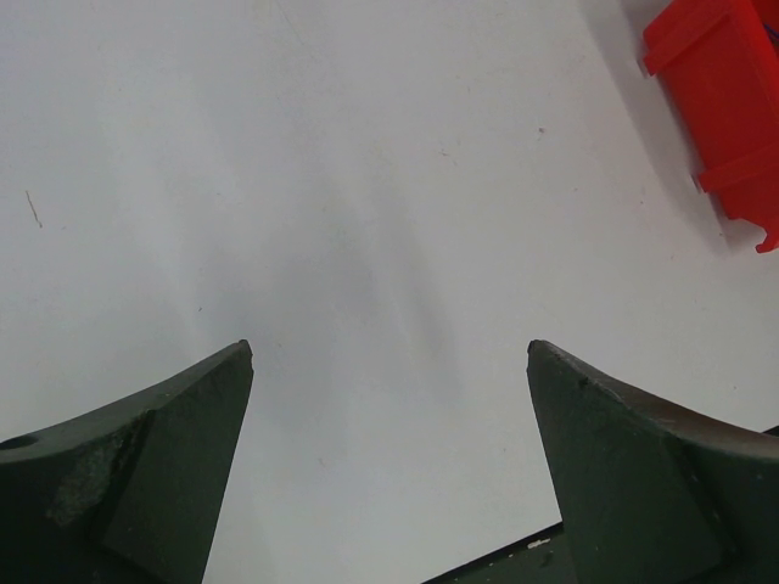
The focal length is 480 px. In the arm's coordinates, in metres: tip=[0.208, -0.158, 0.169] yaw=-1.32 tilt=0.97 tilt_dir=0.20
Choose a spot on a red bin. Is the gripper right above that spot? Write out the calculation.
Red bin: pixel (712, 54)
Going straight down, the gripper lands at: (376, 345)
Offset right in the image ≈ 0.201 m
Offset up in the image ≈ 0.172 m
Image right, in the arm's axes = (cos(yaw), sin(yaw)) = (cos(-1.32), sin(-1.32)) = (0.248, -0.969)
Image up, in the arm's axes = (-sin(yaw), cos(yaw)) = (0.969, 0.248)
Move = offset right × image right + offset up × image up = 0.201 × (0.248, -0.969) + 0.172 × (0.969, 0.248) = (0.217, -0.152) m
New position = tip + move = (0.208, -0.158) + (0.217, -0.152) = (0.425, -0.310) m
Distance to move = √(0.217² + (-0.152)²) = 0.265 m
Lined up (within 0.02 m)? 0.265 ≥ 0.02, so no
